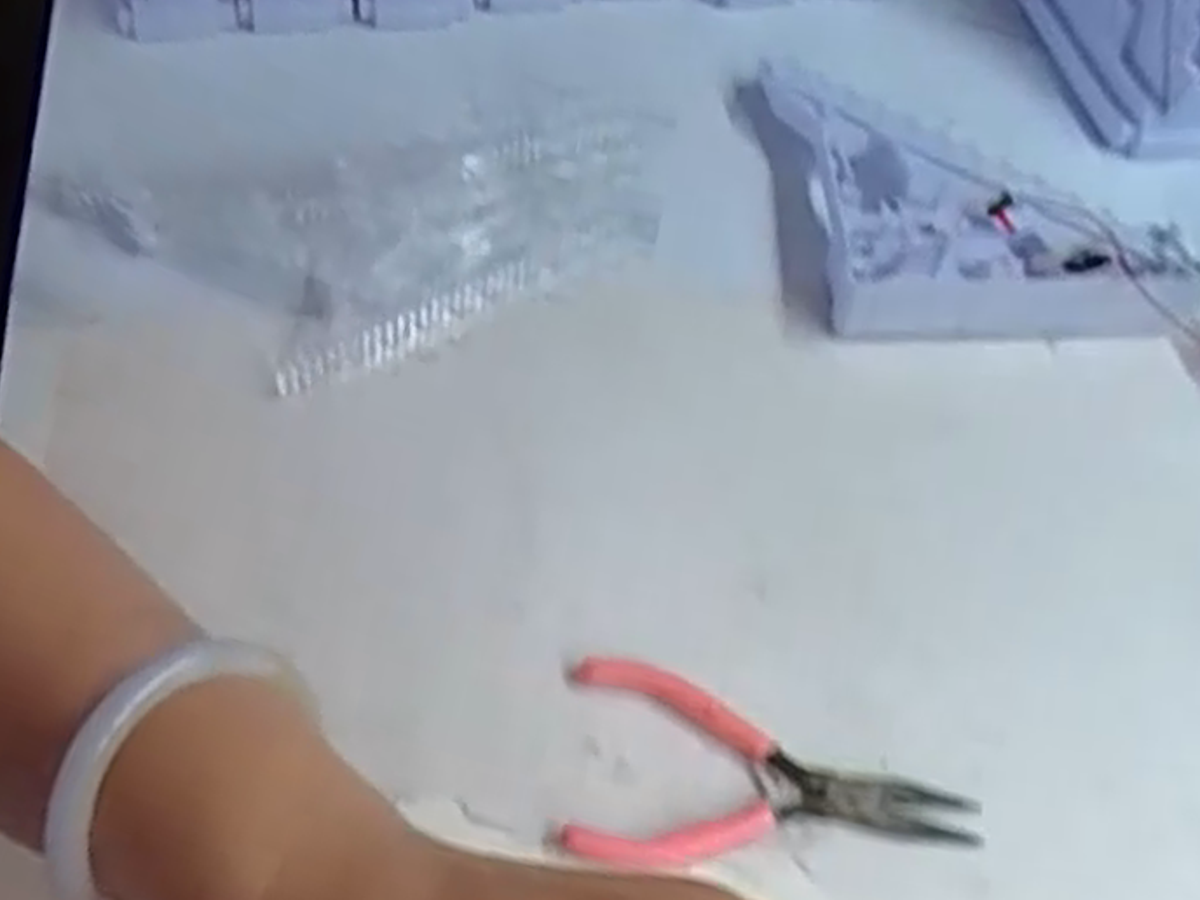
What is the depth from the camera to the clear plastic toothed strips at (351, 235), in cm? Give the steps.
Edge pixels: (36, 201), (669, 122)
Physical span across the line of sight ≈ 25.0 cm
Apparent span = √((669 - 36)² + (201 - 122)²) = 638 px
Focal length ≈ 1320 px
Depth = focal length × physical span / apparent span = 1320 × 25.0 / 638 = 51.7 cm
